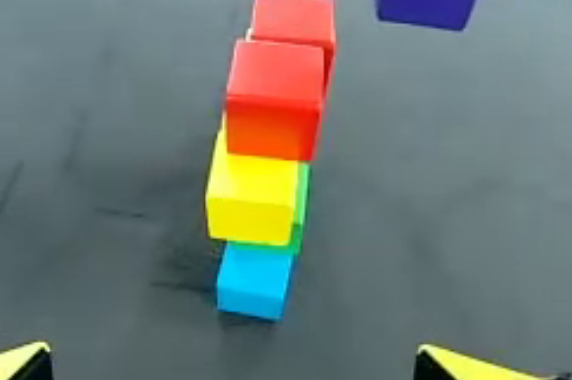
Prompt: Estimate depth: the yellow cube at (251, 190). In mm, please. Format: JSON
Response: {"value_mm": 170}

Prompt: I'd like to know the width of the red cube at (273, 102). In mm, please. Format: JSON
Response: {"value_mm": 30}

Prompt: i need the depth for the red cube at (273, 102)
In mm, please. Format: JSON
Response: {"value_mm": 156}

